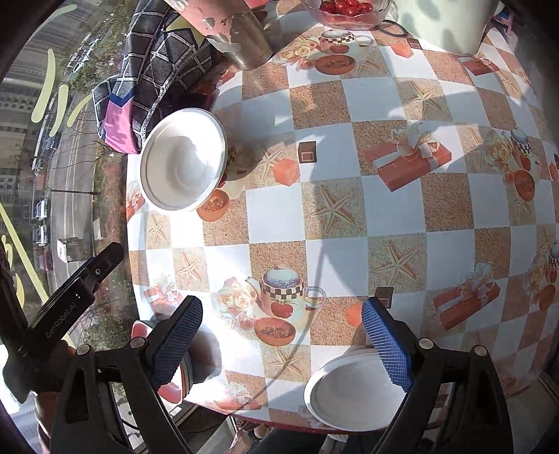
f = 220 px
Of pixel (375, 400) and pixel (184, 293), the one with the larger depth is pixel (184, 293).
The distance between the lens and pixel (320, 373) is 7.1 in.
Of pixel (329, 288) and pixel (143, 272), the shallower in depth is pixel (329, 288).
The distance between the lens and pixel (156, 189) is 9.6 in.
Looking through the camera, pixel (347, 279) is about 8.5 in away.
From pixel (375, 400) to pixel (320, 373) it is 4.7 in.
Straight-line distance, pixel (156, 189) to pixel (143, 272): 6.4 in.
The 3D distance between pixel (329, 288) and pixel (347, 279) comes to 0.9 in.
